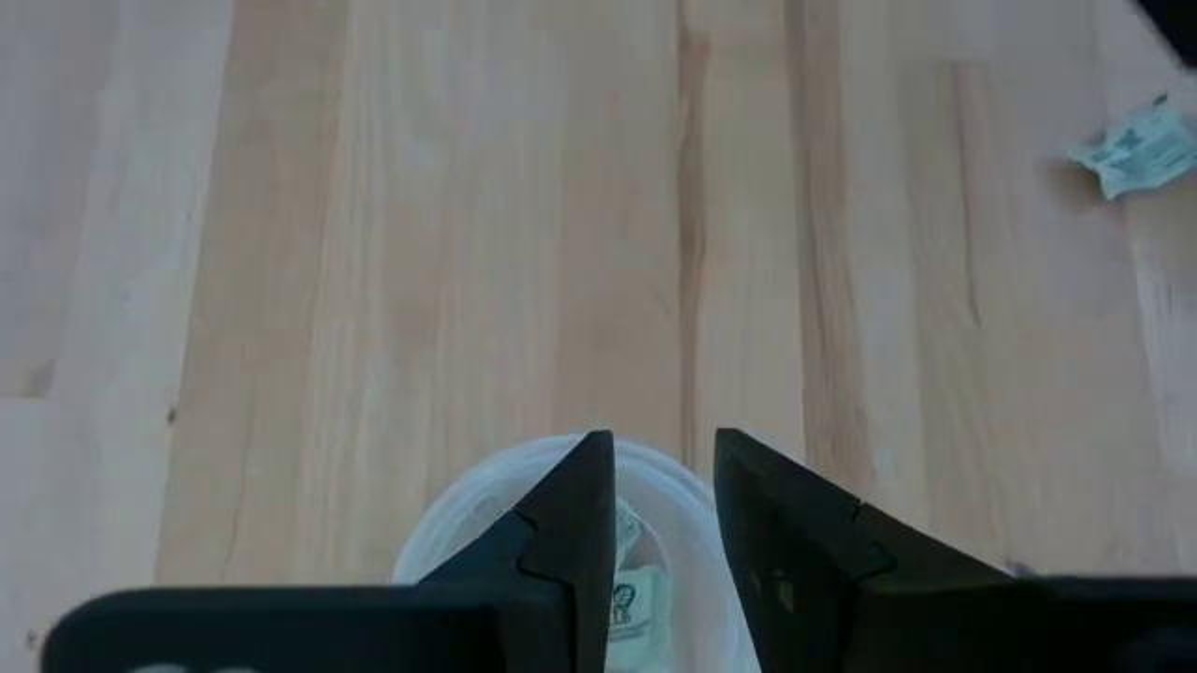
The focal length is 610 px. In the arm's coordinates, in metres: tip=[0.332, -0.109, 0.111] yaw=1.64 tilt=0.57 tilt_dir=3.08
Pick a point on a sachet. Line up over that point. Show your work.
Sachet: at (631, 597)
Spot straight below the gripper: (606, 462)
Error right in the image: about 0.008 m
Error up in the image: about -0.046 m
Image right, in the arm's axes = (cos(yaw), sin(yaw)) = (cos(1.64), sin(1.64)) = (-0.069, 0.998)
Image up, in the arm's axes = (-sin(yaw), cos(yaw)) = (-0.998, -0.069)
Move = error right * image right + error up * image up = 0.008 * (-0.069, 0.998) + (-0.046) * (-0.998, -0.069) = (0.045, 0.011) m
Goal = tip + move = (0.332, -0.109) + (0.045, 0.011) = (0.377, -0.098) m
Distance to move = sqrt(0.045^2 + 0.011^2) = 0.046 m
Lined up already (within 0.02 m)? 0.046 >= 0.02, so no
